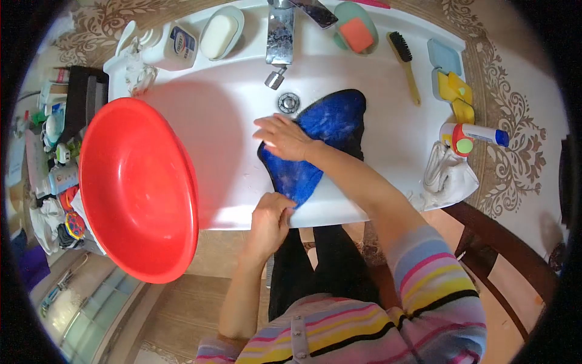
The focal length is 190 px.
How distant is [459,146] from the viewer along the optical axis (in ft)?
0.927

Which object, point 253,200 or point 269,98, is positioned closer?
point 253,200

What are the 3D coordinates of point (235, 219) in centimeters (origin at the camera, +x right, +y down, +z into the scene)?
(-12.3, 8.3, 40.1)

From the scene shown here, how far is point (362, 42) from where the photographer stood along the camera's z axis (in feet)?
0.838

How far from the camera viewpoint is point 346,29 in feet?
0.798

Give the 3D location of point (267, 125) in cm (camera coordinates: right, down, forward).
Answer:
(-5.5, -14.1, 45.1)

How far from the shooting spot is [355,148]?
0.463 meters

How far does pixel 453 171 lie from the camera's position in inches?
11.16

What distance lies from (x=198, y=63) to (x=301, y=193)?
0.372 meters

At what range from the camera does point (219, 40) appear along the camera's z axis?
0.774ft

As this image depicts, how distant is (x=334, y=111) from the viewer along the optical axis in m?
0.470

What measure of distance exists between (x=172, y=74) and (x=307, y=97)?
0.355 meters

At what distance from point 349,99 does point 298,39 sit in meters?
0.217

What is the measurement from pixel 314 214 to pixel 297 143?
166 millimetres

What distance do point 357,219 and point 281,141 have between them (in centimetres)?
24.8

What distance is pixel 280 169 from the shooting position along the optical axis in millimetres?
452

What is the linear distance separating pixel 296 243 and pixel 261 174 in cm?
49.6

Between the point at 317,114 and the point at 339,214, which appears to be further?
the point at 317,114

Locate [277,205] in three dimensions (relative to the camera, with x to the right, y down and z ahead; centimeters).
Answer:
(-2.3, 4.1, 32.3)

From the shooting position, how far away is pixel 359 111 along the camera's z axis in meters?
0.456
